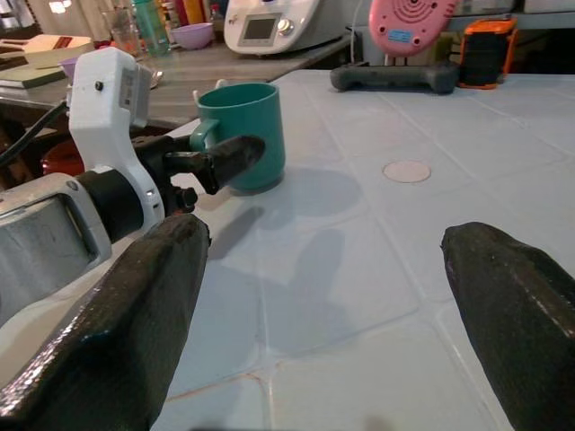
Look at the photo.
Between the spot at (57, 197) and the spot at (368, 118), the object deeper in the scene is the spot at (368, 118).
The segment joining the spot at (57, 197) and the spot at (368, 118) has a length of 0.42 m.
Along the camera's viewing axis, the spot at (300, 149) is 0.45 m out.
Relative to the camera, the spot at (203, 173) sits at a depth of 0.24 m.
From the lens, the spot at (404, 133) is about 0.45 m away.
